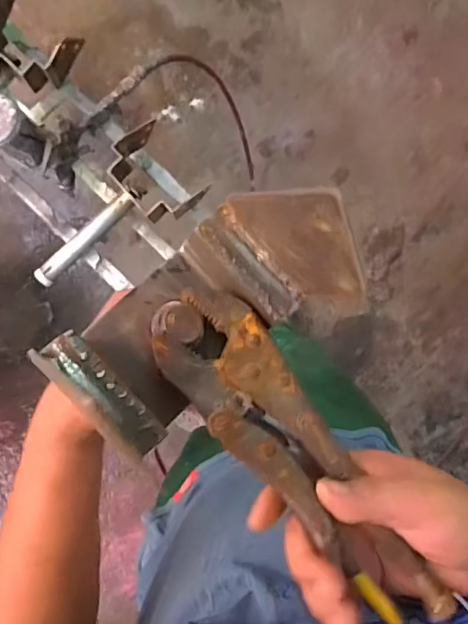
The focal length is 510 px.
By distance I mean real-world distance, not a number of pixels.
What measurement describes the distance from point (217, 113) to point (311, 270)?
51.98 inches

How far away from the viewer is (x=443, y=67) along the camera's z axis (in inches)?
60.98

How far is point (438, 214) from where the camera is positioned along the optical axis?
5.212ft

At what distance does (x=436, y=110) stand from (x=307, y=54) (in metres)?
0.42

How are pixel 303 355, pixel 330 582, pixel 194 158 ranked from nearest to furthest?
1. pixel 330 582
2. pixel 303 355
3. pixel 194 158

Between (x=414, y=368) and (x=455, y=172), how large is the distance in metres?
0.59

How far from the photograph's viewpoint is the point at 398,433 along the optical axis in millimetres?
1493

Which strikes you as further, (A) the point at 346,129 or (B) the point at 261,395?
(A) the point at 346,129

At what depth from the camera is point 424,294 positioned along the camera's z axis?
60.01 inches

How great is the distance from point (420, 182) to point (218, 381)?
4.734 feet

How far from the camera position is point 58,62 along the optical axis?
2.740ft

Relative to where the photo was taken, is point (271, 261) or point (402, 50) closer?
point (271, 261)

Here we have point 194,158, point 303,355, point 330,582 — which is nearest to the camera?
point 330,582

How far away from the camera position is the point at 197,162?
1.50m

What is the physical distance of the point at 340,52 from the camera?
158.6 centimetres

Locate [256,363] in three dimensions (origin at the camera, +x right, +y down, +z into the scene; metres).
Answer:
(0.012, 0.030, 0.295)

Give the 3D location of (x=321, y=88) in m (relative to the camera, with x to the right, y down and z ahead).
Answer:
(0.248, -0.636, 1.512)

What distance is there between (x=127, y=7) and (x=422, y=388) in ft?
4.57

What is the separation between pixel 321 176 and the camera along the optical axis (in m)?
1.51

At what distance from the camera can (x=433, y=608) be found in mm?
290

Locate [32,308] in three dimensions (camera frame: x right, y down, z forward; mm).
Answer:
(-612, -11, 1532)

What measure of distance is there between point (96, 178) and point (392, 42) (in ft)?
3.59

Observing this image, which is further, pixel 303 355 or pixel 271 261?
pixel 303 355
